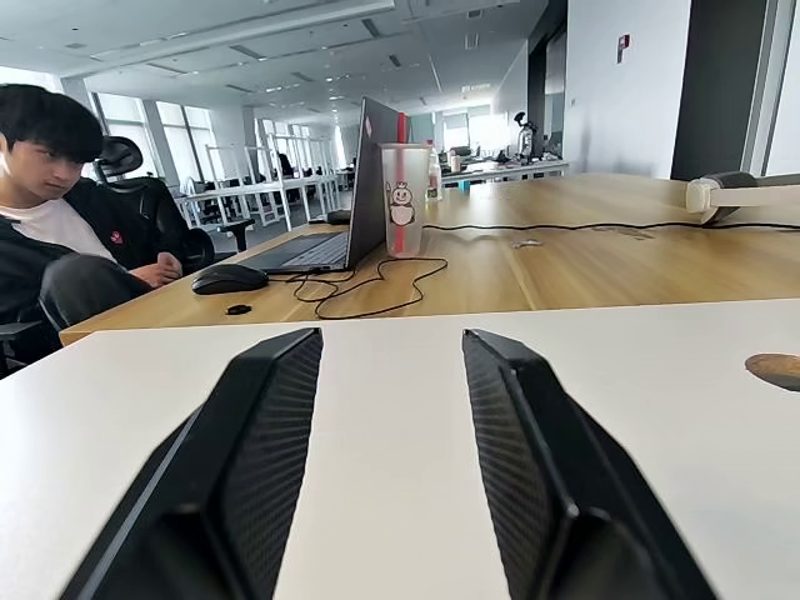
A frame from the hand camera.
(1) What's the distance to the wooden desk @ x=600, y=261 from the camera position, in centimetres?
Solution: The depth is 48.0 cm.
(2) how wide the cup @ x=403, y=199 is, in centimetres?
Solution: About 6.5 cm across.
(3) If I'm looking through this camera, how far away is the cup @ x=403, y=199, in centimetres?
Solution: About 56.8 cm.
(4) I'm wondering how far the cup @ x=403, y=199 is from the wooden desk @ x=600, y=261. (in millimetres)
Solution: I'd say 286 mm.
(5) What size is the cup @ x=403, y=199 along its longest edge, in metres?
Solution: That's around 0.164 m.
